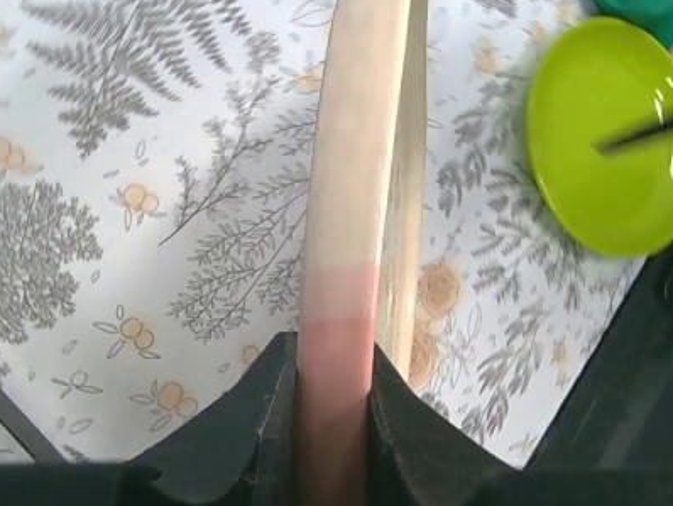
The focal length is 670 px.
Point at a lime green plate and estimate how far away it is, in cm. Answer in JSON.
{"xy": [607, 78], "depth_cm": 42.4}
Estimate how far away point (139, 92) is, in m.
0.309
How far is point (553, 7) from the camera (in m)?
0.419
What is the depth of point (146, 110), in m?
0.311
